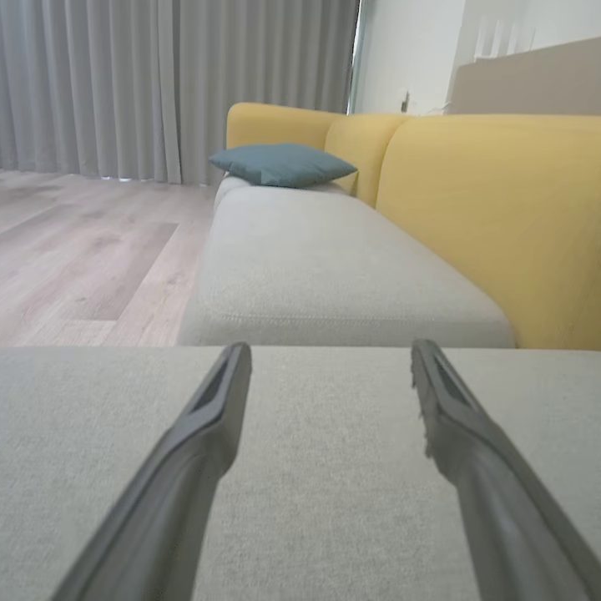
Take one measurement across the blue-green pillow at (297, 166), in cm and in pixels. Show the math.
Real size: about 64.1 cm
Endpoints: (210, 159), (357, 171)
Apparent size = sqrt((357 - 210)^2 + (171 - 159)^2) = 147 px
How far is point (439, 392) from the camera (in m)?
0.08
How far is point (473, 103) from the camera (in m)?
1.55
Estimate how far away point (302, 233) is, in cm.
93.0
